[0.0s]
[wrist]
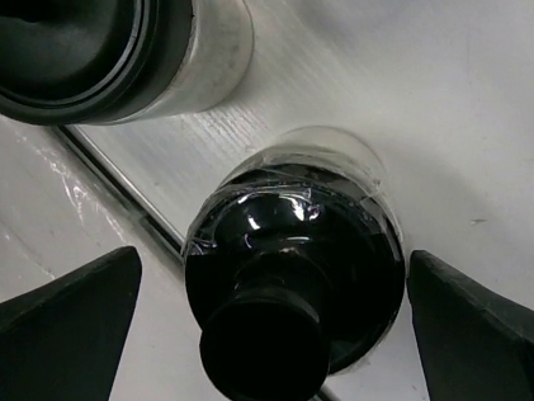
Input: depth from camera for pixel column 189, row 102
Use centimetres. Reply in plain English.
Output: Somewhere near 18.1 cm.
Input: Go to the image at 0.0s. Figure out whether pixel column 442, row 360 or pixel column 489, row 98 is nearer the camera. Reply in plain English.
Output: The nearer one is pixel column 442, row 360.
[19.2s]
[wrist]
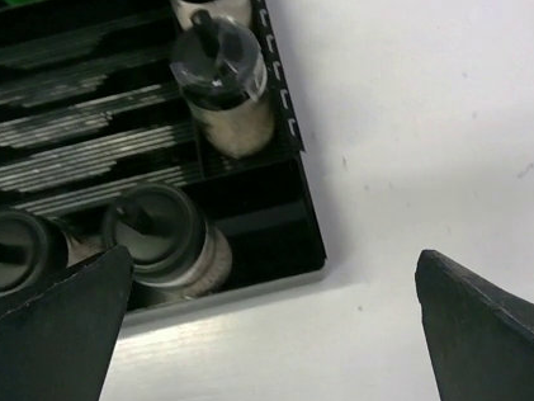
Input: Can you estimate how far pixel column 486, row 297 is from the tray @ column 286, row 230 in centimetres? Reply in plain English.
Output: That's roughly 31.1 cm.
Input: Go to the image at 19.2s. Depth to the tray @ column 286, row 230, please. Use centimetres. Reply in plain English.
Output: Roughly 41.0 cm from the viewpoint.
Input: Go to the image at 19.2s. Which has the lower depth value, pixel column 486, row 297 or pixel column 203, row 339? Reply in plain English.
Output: The closer one is pixel column 486, row 297.
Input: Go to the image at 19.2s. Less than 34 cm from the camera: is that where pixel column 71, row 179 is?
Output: no
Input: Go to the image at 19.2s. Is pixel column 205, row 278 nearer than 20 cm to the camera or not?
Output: no
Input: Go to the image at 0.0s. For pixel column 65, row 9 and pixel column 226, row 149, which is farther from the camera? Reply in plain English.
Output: I'd go with pixel column 226, row 149.
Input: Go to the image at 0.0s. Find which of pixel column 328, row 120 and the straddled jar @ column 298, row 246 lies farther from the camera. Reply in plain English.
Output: I'd go with pixel column 328, row 120.
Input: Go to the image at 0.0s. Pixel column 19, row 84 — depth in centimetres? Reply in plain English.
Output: Around 12.4 cm.
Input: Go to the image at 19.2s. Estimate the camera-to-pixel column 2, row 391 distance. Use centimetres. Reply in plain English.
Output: The depth is 8.8 cm.
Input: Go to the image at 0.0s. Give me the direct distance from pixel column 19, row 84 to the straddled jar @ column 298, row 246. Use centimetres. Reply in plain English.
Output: Around 7.9 cm, point to point.
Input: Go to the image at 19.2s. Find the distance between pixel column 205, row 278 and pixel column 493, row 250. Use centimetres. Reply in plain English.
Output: Approximately 22.6 cm.
